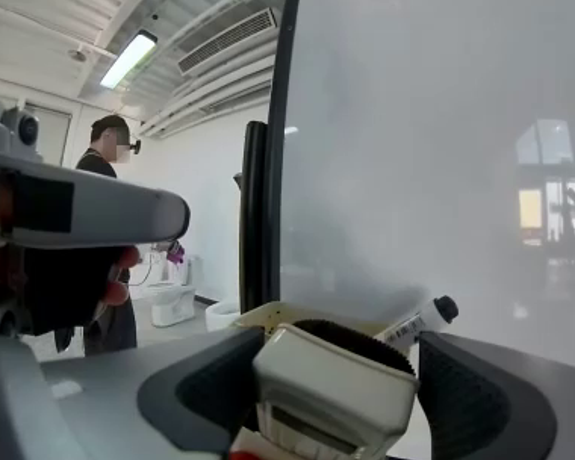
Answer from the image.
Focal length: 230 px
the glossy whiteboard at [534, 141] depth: 91 millimeters
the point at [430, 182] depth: 136 millimeters
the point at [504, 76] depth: 98 millimeters
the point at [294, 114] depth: 196 millimeters
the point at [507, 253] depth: 106 millimeters
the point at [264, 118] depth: 2390 millimeters
